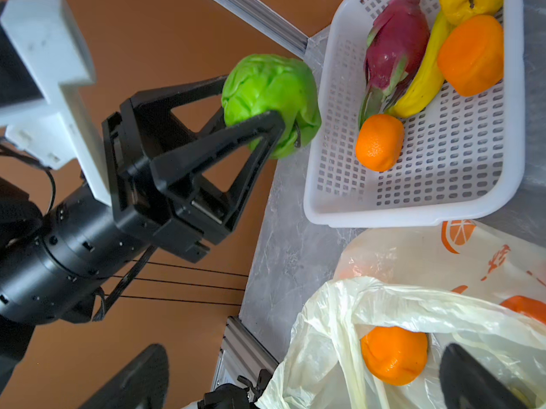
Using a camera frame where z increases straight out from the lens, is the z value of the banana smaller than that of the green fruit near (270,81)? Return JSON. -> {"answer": "no"}
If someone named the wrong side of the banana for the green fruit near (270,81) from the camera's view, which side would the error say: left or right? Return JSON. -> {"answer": "right"}
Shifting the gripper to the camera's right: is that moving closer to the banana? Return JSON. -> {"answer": "yes"}
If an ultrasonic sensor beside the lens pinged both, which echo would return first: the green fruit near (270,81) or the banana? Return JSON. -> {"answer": "the green fruit"}
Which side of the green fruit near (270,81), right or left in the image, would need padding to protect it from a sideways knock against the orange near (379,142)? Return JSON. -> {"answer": "right"}
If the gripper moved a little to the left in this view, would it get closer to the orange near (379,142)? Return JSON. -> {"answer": "no"}
